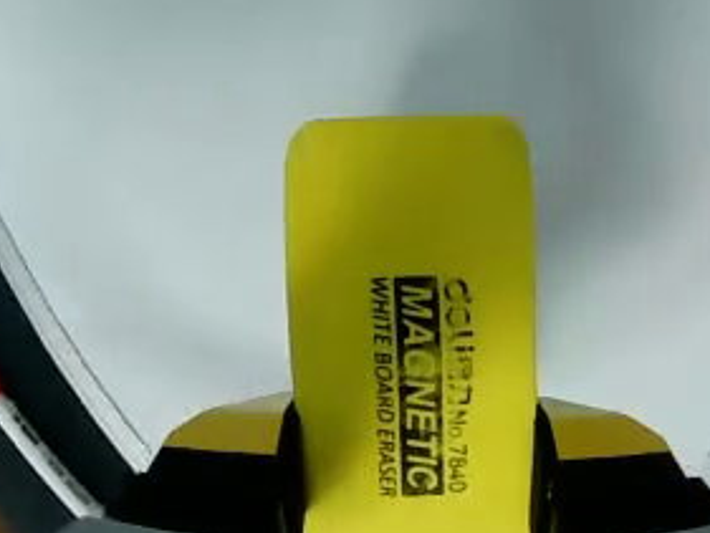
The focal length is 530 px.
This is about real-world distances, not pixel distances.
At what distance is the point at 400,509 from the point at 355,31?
165mm

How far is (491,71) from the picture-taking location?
0.590 ft

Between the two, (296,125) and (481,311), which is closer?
(481,311)

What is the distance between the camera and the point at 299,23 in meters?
0.192

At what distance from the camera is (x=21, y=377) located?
0.250 metres

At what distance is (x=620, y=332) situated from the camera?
18.2cm

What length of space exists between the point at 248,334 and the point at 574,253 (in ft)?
0.423

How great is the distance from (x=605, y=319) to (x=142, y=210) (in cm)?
19.1

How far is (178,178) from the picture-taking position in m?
0.209

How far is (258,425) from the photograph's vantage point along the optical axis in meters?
0.092

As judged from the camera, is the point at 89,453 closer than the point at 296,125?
No

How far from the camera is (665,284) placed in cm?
17.7

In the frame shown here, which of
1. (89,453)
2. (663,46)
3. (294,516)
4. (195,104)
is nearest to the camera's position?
(294,516)

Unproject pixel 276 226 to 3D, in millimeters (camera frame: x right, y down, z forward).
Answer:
(-30, -15, 203)

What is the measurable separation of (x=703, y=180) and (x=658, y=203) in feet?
0.071

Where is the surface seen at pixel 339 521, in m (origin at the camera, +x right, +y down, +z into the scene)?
(-0.004, 0.049, 0.095)

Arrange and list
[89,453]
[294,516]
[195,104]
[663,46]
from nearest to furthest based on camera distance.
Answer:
1. [294,516]
2. [663,46]
3. [195,104]
4. [89,453]

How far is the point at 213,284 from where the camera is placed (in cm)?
21.1

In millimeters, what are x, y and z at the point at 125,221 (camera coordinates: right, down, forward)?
(-101, -16, 217)

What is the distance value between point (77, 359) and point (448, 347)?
0.683 ft

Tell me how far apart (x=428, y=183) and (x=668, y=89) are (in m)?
0.135

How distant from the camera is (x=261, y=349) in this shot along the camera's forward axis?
0.690 ft

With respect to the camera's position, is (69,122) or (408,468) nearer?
(408,468)
